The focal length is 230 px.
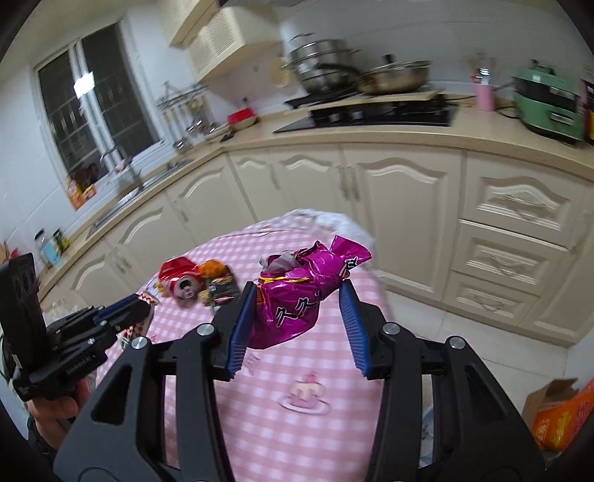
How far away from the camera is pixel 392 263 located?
909mm

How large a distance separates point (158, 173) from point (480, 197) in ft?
5.996

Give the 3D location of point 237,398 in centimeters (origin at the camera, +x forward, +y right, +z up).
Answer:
(21.3, -7.4, -20.5)

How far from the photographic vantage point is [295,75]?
0.889 meters

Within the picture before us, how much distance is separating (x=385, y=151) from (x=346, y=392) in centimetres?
62.8

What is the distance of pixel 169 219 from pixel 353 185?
0.973 metres

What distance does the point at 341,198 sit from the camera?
2.903 ft

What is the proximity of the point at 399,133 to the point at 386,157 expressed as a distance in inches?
3.86

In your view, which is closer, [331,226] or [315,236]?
[315,236]

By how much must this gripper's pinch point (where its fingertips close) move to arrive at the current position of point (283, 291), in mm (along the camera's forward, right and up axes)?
(-22, -8, 6)

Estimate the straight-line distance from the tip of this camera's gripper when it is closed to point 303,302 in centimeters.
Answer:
2.0

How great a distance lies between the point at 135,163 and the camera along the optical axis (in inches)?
53.87

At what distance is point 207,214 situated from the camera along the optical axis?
1285 mm

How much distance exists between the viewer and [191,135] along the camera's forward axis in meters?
1.606

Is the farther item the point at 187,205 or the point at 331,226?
the point at 187,205

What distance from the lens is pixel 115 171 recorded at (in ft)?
3.760

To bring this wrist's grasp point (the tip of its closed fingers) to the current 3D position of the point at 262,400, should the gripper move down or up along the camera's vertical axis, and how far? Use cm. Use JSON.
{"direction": "down", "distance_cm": 16.1}

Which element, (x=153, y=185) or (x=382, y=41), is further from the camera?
(x=153, y=185)

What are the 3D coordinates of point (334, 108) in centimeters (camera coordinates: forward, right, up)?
(79.4, 13.7, 46.6)

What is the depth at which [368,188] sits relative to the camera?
29.95 inches

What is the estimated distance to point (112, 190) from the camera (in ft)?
4.134

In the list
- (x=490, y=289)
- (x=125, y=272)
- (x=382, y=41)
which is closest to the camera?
(x=490, y=289)

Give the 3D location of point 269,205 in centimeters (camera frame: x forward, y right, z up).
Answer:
(130.0, -16.6, 13.5)

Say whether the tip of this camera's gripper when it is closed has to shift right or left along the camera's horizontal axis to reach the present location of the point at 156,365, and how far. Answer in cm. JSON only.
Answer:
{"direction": "left", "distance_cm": 5.1}

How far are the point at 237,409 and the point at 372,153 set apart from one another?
0.710m

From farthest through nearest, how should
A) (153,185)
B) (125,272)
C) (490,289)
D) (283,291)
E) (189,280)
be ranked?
(153,185) > (125,272) > (490,289) > (189,280) > (283,291)

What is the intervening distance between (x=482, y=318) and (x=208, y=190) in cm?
156.2
